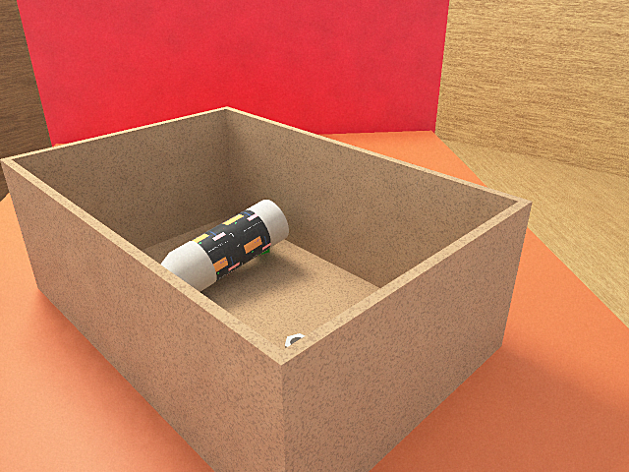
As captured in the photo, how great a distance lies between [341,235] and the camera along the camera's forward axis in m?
0.884

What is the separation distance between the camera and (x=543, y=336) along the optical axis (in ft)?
2.490

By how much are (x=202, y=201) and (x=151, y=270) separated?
54.2cm

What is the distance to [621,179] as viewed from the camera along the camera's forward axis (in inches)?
146.69

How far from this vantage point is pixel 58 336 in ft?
2.491

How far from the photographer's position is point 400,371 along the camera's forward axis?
536 millimetres

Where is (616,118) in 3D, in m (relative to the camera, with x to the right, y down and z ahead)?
(2.064, -0.802, 3.658)

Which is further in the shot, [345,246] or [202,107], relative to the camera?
[202,107]

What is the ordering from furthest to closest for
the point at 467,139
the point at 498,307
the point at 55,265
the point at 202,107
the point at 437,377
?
the point at 467,139
the point at 202,107
the point at 55,265
the point at 498,307
the point at 437,377

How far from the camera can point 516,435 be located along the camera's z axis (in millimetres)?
607

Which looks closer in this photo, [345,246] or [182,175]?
[345,246]

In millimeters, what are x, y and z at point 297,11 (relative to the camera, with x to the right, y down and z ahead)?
(-45, -588, 1403)

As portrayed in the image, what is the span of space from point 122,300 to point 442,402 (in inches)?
15.53

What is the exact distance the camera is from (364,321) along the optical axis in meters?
0.451

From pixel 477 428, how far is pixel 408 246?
27.2 cm

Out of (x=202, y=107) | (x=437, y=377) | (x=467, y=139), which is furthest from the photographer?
(x=467, y=139)

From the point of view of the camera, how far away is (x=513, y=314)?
80.5 cm

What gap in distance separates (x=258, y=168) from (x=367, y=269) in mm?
284

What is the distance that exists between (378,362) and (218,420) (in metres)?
0.162

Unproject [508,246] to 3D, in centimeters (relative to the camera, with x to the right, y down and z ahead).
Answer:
(22.9, 1.2, 63.1)

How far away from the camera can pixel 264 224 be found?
866mm

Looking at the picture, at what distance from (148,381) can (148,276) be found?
17.2 centimetres

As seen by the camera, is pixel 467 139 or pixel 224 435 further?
pixel 467 139
